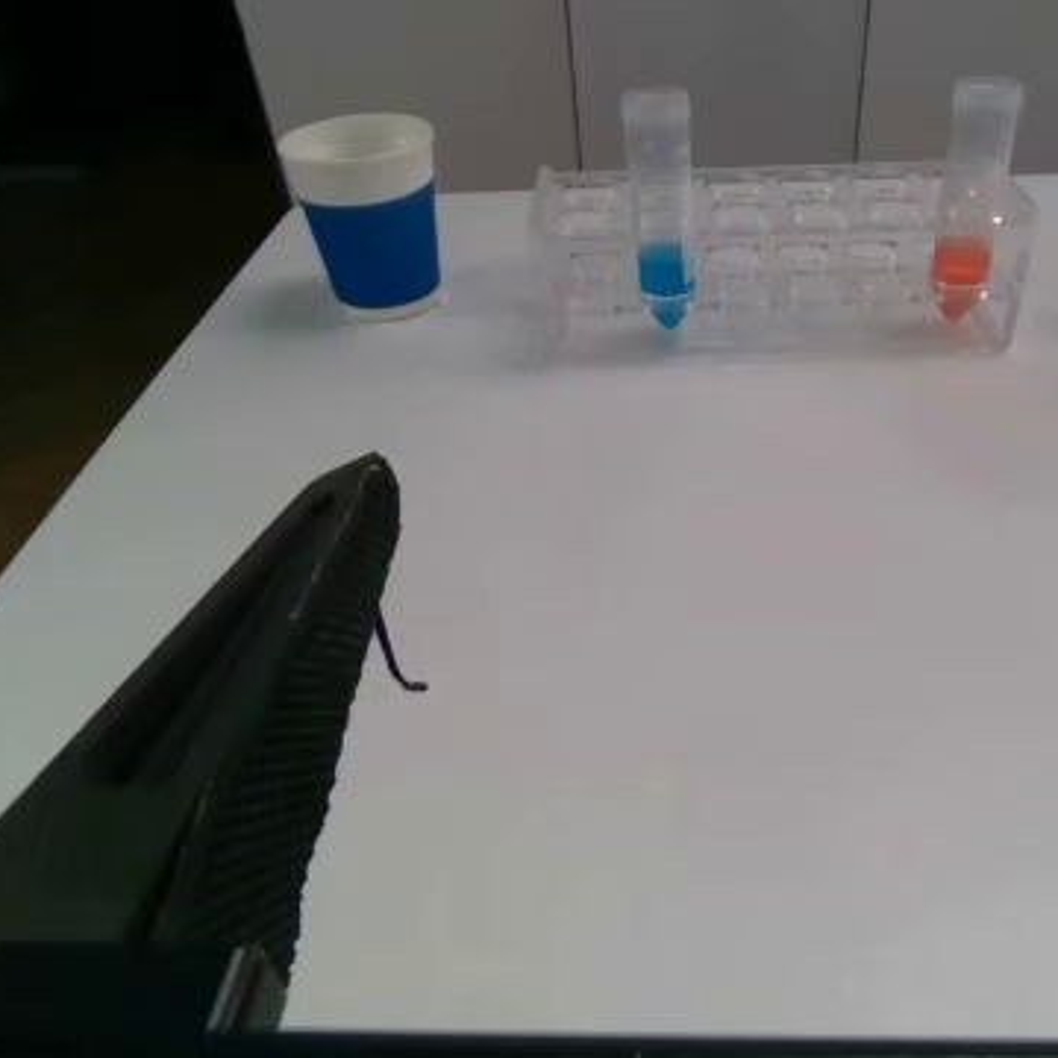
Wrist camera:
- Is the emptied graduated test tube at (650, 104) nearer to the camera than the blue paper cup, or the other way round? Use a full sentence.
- The nearer to the camera, of the blue paper cup and the emptied graduated test tube at (650, 104), is the emptied graduated test tube.
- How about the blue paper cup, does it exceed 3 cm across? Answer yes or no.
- Yes
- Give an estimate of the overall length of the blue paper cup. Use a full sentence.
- The length of the blue paper cup is about 10.9 cm.
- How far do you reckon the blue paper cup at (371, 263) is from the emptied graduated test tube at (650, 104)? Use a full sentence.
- The vector from the blue paper cup at (371, 263) to the emptied graduated test tube at (650, 104) has a length of 17.1 cm.
